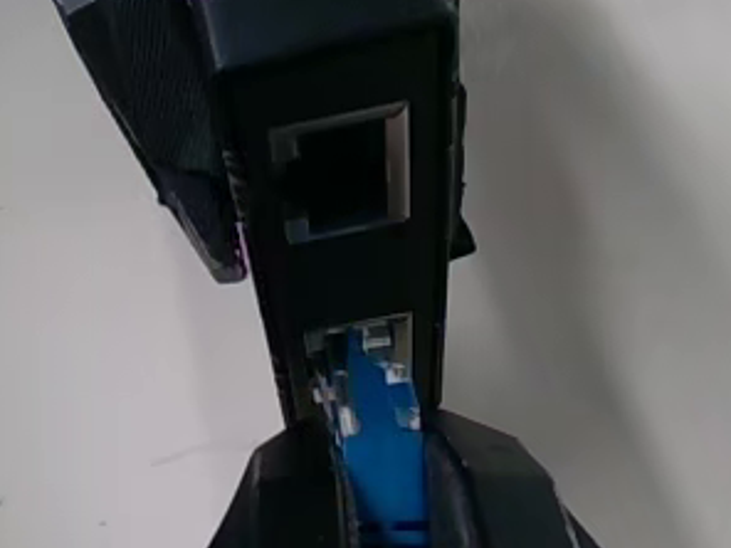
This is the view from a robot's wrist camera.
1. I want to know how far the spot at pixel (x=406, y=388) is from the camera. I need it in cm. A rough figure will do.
9 centimetres
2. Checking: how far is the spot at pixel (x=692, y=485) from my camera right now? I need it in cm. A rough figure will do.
17 centimetres
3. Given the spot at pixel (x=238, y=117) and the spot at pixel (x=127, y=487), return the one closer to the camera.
The spot at pixel (x=238, y=117)
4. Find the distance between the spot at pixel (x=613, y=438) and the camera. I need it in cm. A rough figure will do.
17 centimetres
